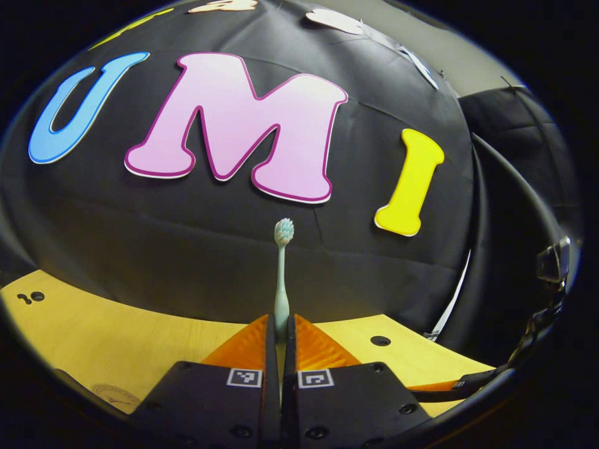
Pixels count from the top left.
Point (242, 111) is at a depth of 27.4 centimeters.
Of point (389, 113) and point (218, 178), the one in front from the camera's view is point (218, 178).
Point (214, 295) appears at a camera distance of 33.9 centimeters.
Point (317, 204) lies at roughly 36.5 centimeters from the camera.
